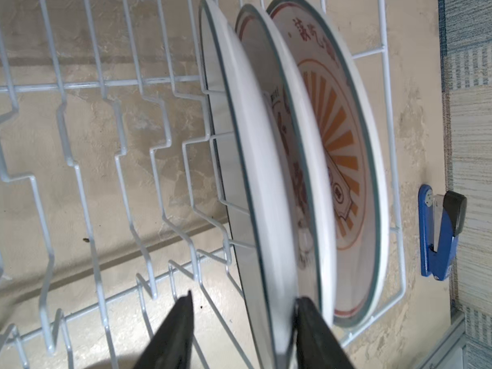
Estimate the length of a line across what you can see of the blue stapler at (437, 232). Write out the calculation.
Physical size ≈ 13.4 cm
Opposite edges: (432, 274), (442, 195)
Size in pixels = √((442 − 432)² + (274 − 195)²) = 80 px
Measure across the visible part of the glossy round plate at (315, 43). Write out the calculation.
Physical size ≈ 13.0 cm
Opposite edges: (307, 2), (373, 309)
Size in pixels = √((373 − 307)² + (309 − 2)²) = 314 px
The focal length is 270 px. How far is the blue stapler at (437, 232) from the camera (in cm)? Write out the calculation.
Depth = focal length × physical size ÷ size in pixels = 270 × 13.4 ÷ 80 = 45.2 cm
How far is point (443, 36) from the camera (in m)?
0.547
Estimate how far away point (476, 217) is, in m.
0.548
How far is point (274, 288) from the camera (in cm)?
8.0
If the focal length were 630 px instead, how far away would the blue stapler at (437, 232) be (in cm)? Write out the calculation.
Depth = focal length × physical size ÷ size in pixels = 630 × 13.4 ÷ 80 = 105.5 cm
